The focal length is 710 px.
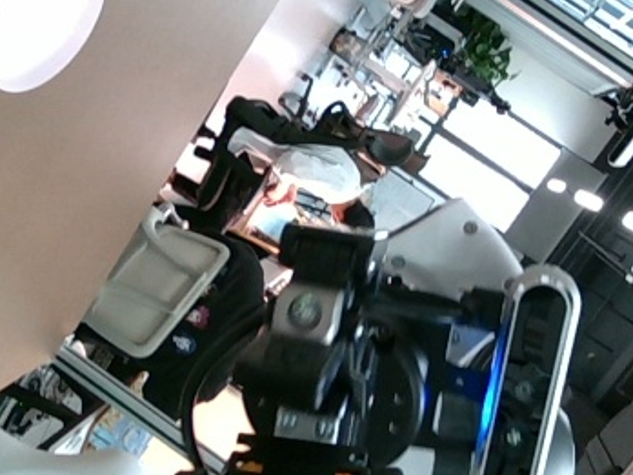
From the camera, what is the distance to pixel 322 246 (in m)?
0.278

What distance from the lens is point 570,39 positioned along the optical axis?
1.309 metres

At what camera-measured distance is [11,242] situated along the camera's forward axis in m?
1.080

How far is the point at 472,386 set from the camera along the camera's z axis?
25.5 centimetres

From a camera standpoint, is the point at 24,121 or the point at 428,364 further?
the point at 24,121

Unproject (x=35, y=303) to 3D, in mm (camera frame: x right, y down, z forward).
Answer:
(-520, 121, 1314)

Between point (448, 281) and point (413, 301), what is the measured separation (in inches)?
1.79

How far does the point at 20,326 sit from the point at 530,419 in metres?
1.247

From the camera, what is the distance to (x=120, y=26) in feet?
3.215

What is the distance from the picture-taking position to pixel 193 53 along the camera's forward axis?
4.147 ft

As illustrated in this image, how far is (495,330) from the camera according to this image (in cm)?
25.5

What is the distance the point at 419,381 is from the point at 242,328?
72 millimetres

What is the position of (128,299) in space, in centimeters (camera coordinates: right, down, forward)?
(-58.3, 19.2, 219.9)

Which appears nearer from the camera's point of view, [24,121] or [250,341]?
[250,341]

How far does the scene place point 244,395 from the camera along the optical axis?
0.816ft

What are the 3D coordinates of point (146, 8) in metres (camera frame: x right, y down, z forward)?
(-0.242, -0.327, 1.011)

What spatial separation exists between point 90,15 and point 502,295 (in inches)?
29.82

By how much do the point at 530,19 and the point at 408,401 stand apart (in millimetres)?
1199

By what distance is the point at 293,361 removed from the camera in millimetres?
249

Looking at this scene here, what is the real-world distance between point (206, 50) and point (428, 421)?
116.5 cm
